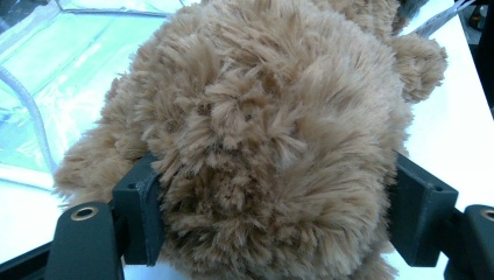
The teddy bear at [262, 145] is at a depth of 6.8cm.
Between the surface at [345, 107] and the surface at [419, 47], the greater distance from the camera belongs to the surface at [419, 47].
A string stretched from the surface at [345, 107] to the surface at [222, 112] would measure 3.6cm.
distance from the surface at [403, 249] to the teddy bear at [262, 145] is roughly 5.5cm
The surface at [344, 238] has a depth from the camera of 6.9cm.
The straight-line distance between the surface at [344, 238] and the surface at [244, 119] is 4.3cm.
